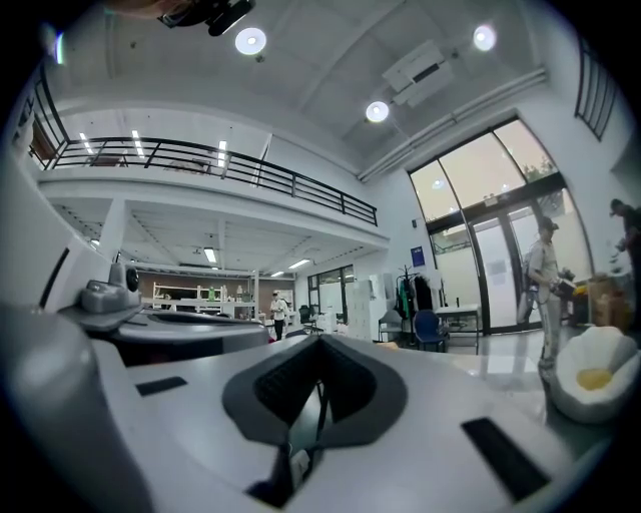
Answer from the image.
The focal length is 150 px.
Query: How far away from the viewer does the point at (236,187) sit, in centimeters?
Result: ~187.0 centimeters
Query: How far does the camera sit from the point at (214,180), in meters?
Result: ~1.708 meters
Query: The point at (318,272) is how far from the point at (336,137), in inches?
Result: ~192.3 inches
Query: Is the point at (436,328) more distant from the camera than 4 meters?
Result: No
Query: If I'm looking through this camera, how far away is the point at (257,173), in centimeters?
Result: ~251.4 centimeters
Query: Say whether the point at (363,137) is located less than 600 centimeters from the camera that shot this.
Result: Yes
